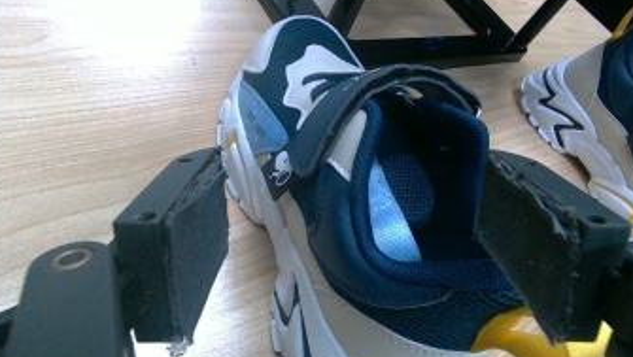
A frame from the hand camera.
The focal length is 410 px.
* **front-most of the point at x=50, y=40, the sneaker at x=371, y=240:** the sneaker at x=371, y=240
* **the point at x=497, y=174 distance from viewpoint:** 8.9 cm
* **the point at x=465, y=19 rearward offset from the point at x=325, y=235:** 29.0 cm
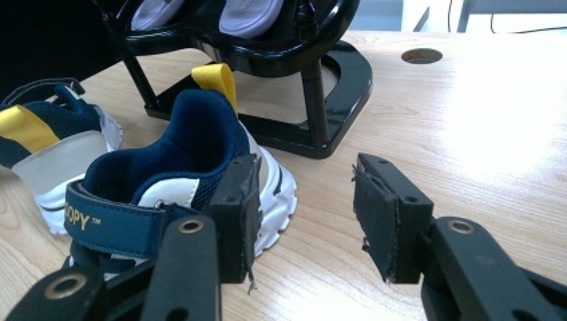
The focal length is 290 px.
* **front-most of the point at x=551, y=109, the black shoe rack at x=314, y=74:** the black shoe rack at x=314, y=74
* **the point at x=274, y=80 distance from viewpoint:** 39.9 cm
* **the point at x=122, y=18 rearward offset from the point at x=309, y=191:** 9.0 cm
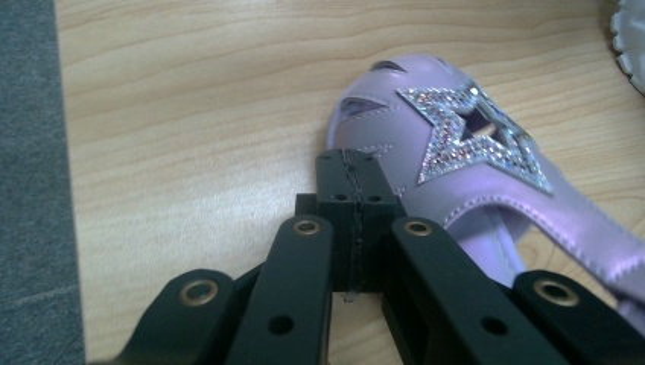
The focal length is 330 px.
* **front-most of the lilac sandal at x=464, y=165, the point at x=625, y=155:** the lilac sandal at x=464, y=165
* **the point at x=57, y=139 distance from viewpoint:** 73.0 cm
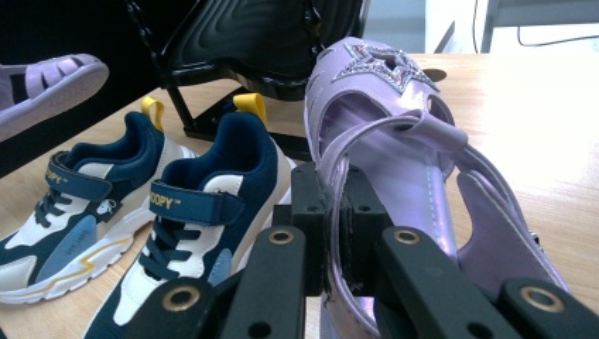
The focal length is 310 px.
* **front-most of the sneakers at x=141, y=205, the point at x=230, y=249:** the point at x=230, y=249
* **the point at x=161, y=96 distance from viewpoint:** 63.1 cm
